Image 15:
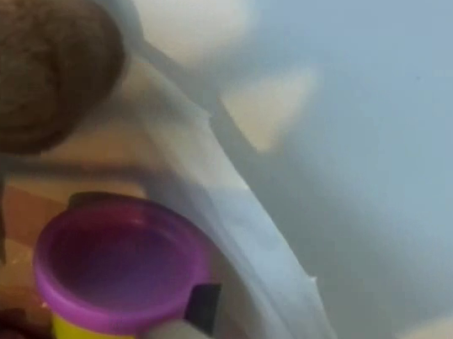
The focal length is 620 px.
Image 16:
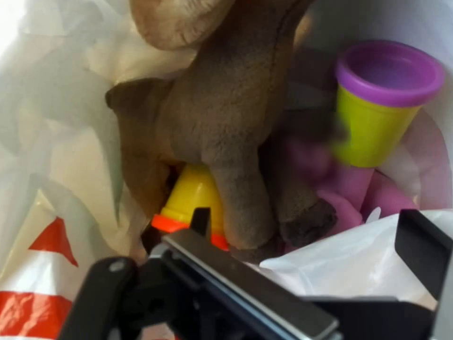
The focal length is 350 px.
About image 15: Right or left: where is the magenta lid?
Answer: left
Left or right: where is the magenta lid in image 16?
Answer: right
